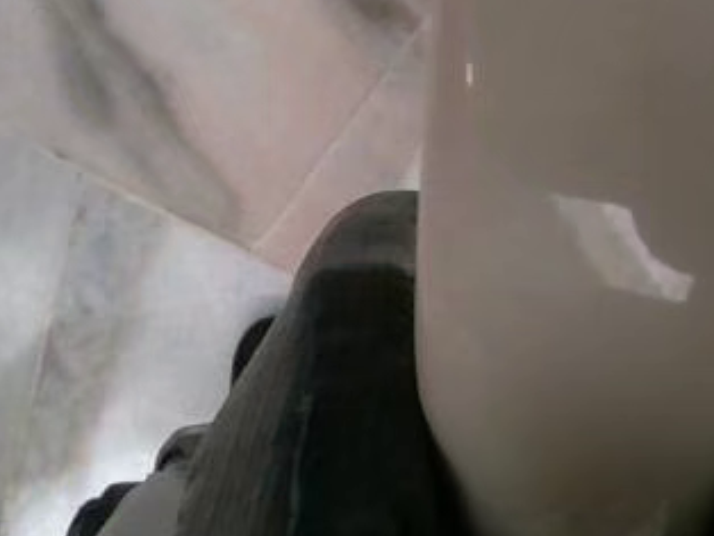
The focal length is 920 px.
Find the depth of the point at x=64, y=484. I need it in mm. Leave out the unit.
661
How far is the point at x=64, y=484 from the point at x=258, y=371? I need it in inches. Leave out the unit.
25.2
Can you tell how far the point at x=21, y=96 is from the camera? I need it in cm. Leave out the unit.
63.4
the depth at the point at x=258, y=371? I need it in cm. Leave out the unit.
6.6
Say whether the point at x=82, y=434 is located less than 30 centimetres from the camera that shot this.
nope
